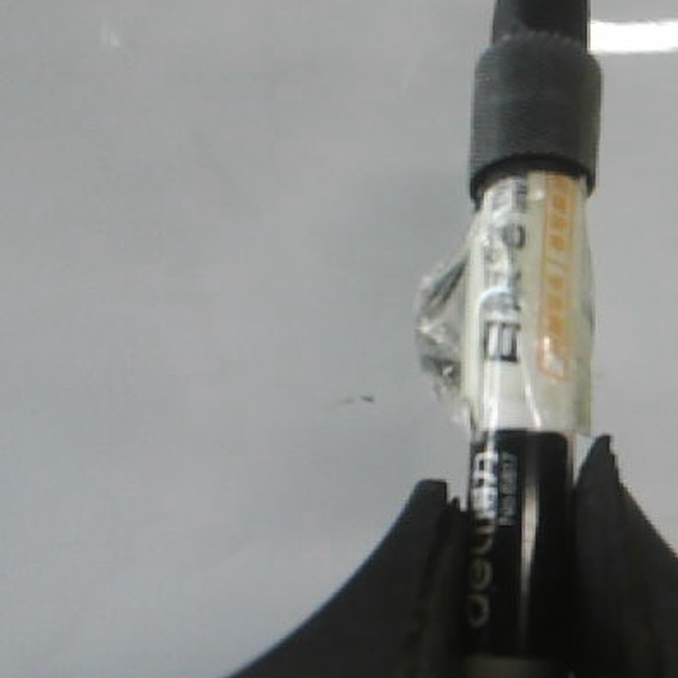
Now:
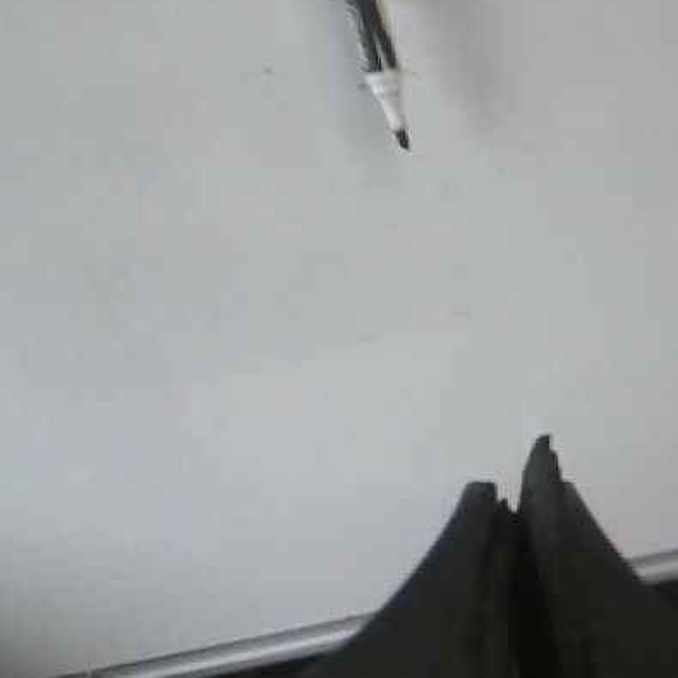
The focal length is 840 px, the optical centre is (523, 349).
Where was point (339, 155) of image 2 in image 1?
hidden
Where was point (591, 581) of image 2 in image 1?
on the gripper
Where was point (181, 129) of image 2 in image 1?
[202, 456]
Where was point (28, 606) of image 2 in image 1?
out of view
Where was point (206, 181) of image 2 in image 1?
[225, 532]
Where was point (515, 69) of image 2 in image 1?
out of view
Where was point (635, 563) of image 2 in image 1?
out of view
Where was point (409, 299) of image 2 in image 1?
out of view
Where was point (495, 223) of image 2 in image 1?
hidden
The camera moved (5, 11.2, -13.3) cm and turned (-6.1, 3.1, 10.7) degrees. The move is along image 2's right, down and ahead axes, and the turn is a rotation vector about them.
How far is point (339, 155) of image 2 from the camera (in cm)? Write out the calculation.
Match in image 1: hidden, so can't triangulate
Depth by eye ~ 36.4 cm
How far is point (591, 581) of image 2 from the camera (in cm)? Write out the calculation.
Match in image 1: it moves with the camera, so can't triangulate
Depth by eye ~ 9.0 cm
